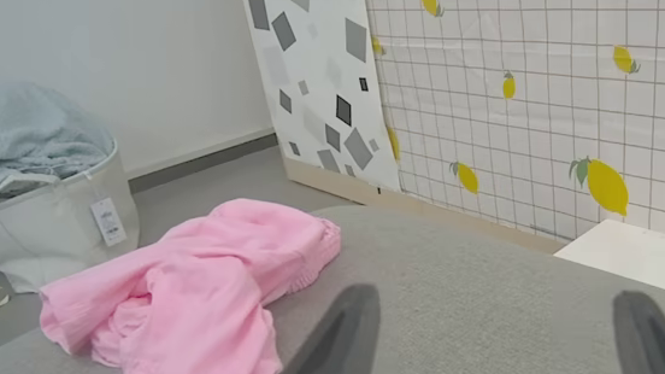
in the picture how much farther away pixel column 141, row 188 is than pixel column 446, row 141
[A] 0.59 meters [B] 0.91 meters [C] 0.38 meters
[B]
What distance separates pixel column 1, row 130 from pixel column 141, row 188?
[A] 0.16 meters [B] 1.18 meters [C] 0.60 meters [D] 0.31 meters
[C]
what depth is pixel column 624, row 10 at
[A] 0.81 meters [B] 0.39 meters
[A]
Check: pixel column 551, row 229 nearer than 2 meters to camera?
[A] No [B] Yes
[B]
Depth of pixel column 252, row 321 from the viewer?
[A] 0.81 meters [B] 0.40 meters
[B]
Find the distance between pixel column 1, row 130 and the camera.
[A] 2.31 meters [B] 1.57 meters [C] 3.41 meters
[B]
What is the distance between the camera and pixel column 351, row 52?
[A] 0.89 meters [B] 1.39 meters
[B]
